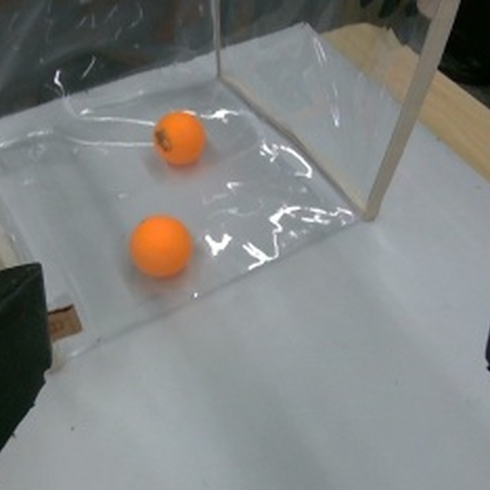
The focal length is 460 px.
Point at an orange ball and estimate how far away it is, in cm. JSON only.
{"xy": [160, 243], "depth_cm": 28.2}
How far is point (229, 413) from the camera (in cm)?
26.1
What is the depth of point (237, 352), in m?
0.281
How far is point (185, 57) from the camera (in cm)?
42.7
